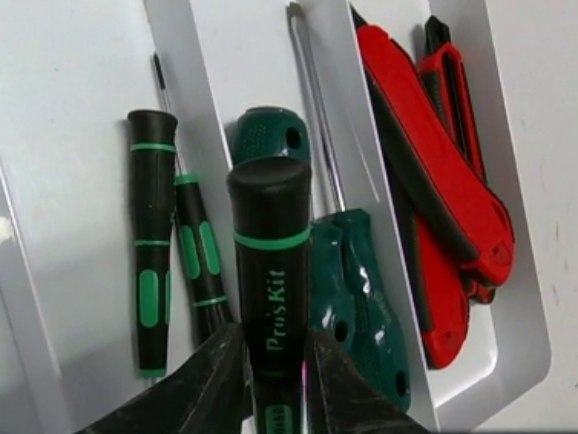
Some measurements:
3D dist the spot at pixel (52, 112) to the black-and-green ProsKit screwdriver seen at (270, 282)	13.4cm
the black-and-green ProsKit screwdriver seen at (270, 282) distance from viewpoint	12.2cm
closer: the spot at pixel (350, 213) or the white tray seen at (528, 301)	the spot at pixel (350, 213)
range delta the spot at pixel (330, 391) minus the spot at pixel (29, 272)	-10.8cm
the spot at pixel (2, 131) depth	20.7cm
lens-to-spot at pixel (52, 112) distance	21.7cm
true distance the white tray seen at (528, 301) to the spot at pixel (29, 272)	26.4cm
